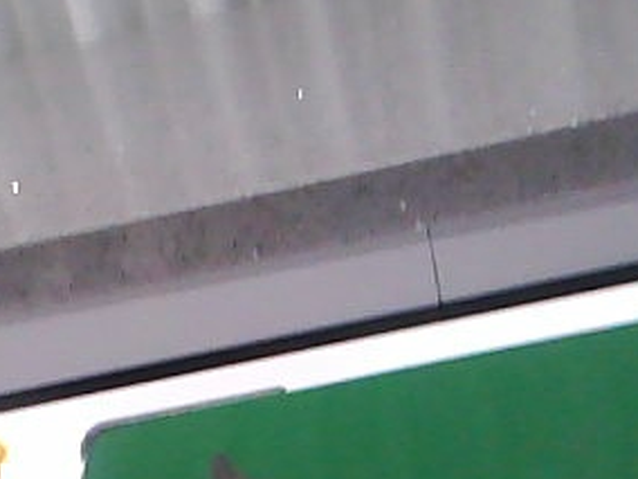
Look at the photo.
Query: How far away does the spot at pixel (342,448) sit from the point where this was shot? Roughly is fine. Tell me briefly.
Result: The spot at pixel (342,448) is at a depth of 37 cm.
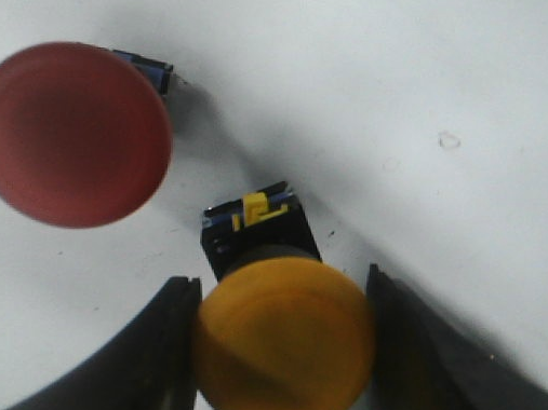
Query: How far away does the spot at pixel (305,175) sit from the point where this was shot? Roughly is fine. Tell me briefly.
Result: The spot at pixel (305,175) is at a depth of 19 cm.
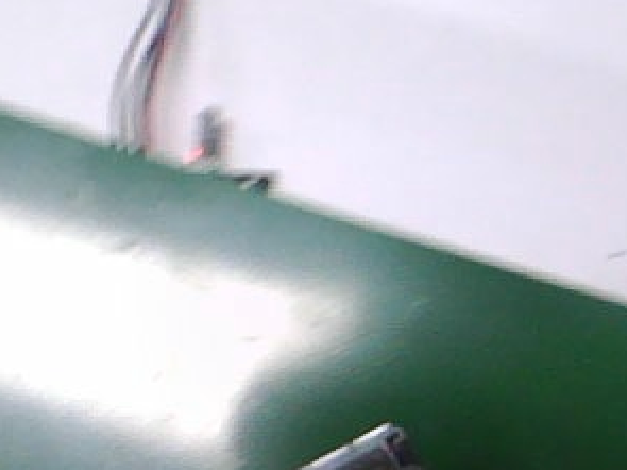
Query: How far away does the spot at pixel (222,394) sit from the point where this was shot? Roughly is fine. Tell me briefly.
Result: The spot at pixel (222,394) is at a depth of 22 cm.
